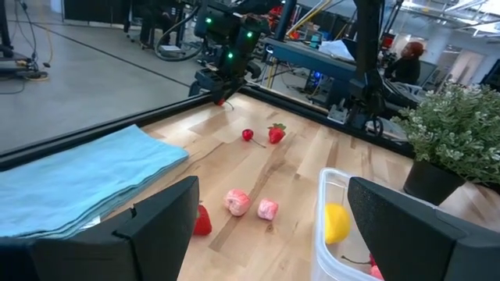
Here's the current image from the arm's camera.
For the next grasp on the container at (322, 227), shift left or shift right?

right

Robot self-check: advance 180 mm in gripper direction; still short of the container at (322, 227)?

No

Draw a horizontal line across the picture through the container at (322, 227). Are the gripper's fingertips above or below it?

Above

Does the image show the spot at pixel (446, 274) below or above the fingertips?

Below

